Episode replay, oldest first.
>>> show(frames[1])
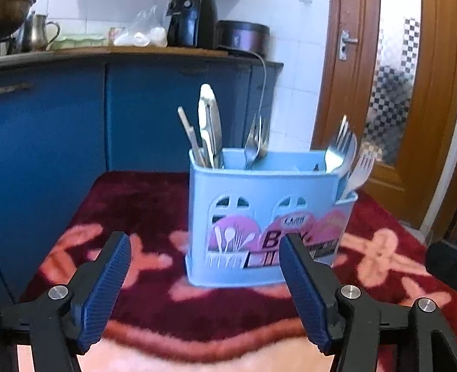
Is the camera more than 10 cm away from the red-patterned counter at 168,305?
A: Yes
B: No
A
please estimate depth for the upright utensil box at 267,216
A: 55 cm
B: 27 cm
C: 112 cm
B
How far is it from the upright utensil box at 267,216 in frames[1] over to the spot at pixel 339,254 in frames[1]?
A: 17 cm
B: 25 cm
A
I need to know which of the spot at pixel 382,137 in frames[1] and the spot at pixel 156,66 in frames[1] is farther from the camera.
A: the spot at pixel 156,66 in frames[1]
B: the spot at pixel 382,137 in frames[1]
B
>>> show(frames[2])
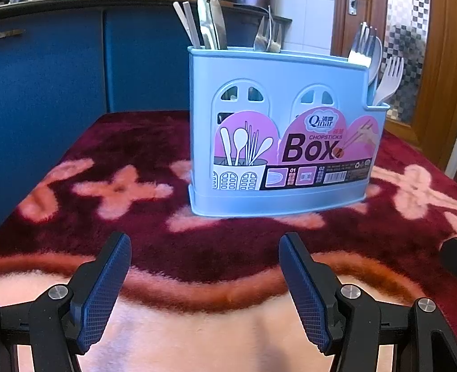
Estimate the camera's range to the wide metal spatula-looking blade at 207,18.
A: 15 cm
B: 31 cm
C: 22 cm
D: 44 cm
C
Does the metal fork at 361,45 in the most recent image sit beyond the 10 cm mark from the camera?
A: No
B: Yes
B
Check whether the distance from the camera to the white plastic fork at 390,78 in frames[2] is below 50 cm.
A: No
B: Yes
B
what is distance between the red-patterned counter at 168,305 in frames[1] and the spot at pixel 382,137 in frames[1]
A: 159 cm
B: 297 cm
A
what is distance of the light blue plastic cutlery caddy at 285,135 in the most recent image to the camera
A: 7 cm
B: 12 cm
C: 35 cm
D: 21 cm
D
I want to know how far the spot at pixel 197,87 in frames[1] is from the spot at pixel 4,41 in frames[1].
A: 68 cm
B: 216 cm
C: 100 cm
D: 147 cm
A
